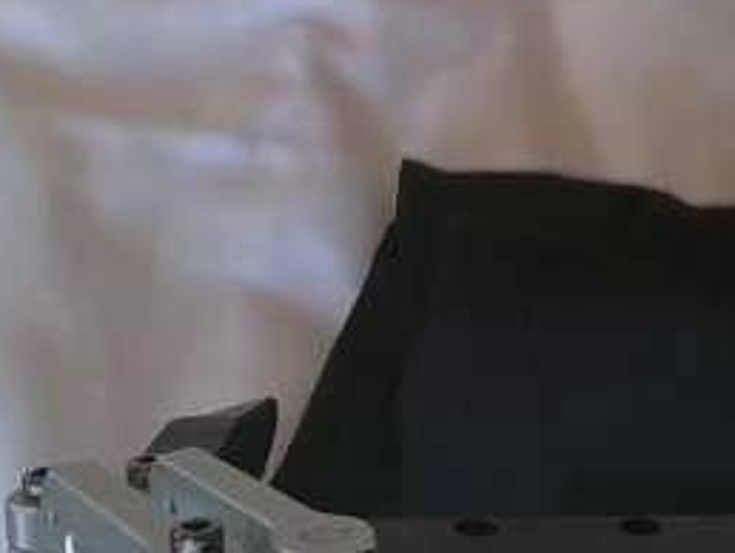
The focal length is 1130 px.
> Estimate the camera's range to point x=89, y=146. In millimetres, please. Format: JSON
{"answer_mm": 329}
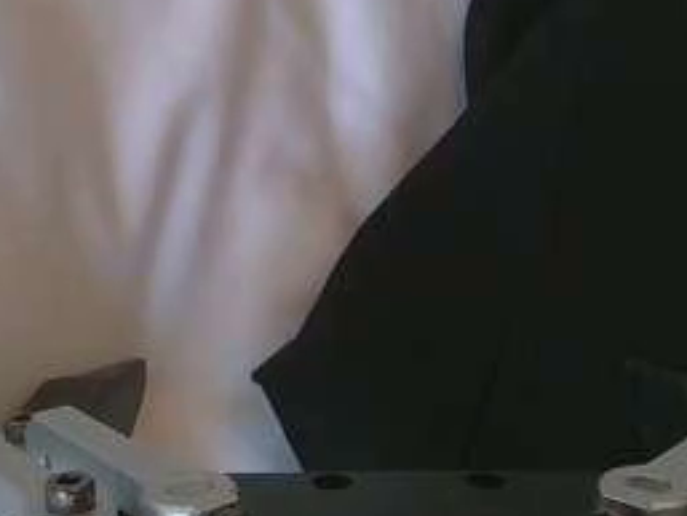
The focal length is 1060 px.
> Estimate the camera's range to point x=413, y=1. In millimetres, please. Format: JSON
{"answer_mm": 296}
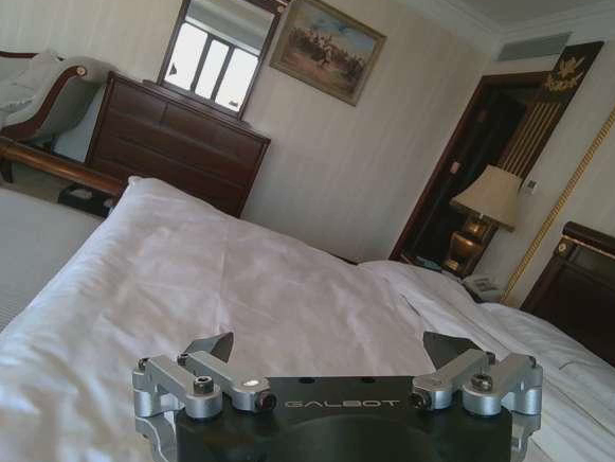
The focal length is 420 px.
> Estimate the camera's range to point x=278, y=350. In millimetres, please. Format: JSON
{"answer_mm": 863}
